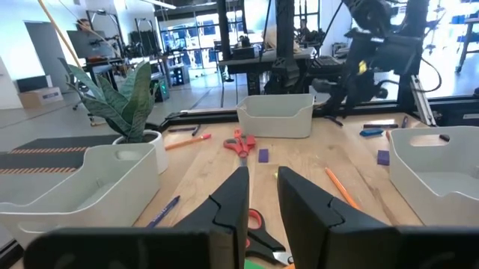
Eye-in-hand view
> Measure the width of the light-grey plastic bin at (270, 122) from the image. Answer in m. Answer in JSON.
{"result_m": 0.174}
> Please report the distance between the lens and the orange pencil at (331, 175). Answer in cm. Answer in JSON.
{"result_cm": 41.9}
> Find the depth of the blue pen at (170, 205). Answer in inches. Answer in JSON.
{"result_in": 15.3}
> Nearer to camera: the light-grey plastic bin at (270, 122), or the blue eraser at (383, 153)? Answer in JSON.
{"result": "blue eraser"}
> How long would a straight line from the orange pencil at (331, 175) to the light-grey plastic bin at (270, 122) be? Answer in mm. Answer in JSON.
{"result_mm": 209}
